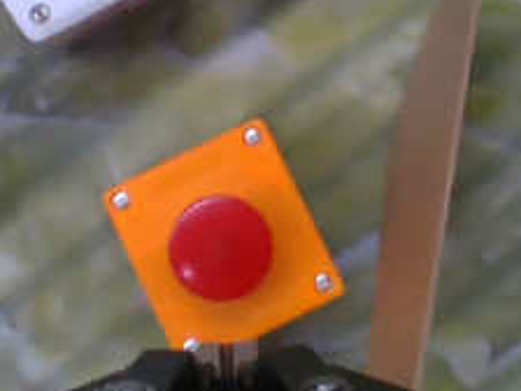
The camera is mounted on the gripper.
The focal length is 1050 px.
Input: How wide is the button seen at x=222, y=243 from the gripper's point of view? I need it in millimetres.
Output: 39 mm
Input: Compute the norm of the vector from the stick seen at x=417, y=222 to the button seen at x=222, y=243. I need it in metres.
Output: 0.074 m
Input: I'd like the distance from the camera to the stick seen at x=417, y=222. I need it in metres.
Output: 0.398 m
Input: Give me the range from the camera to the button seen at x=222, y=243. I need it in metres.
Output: 0.391 m
